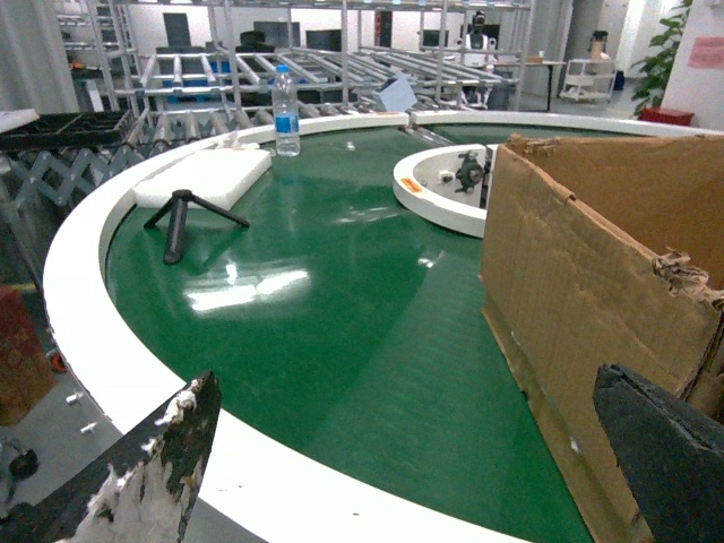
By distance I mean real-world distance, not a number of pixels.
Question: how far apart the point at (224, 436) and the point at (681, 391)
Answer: About 278 millimetres.

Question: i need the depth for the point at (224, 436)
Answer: Close to 322 millimetres.

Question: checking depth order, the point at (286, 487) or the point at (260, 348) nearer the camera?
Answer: Going with the point at (286, 487).

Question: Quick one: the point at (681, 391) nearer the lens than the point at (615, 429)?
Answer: no

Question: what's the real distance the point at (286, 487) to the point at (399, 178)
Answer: It comes to 696 millimetres.

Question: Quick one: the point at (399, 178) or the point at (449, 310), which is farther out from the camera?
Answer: The point at (399, 178) is further.

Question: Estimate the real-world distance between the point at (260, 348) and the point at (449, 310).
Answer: About 222 millimetres, straight-line.

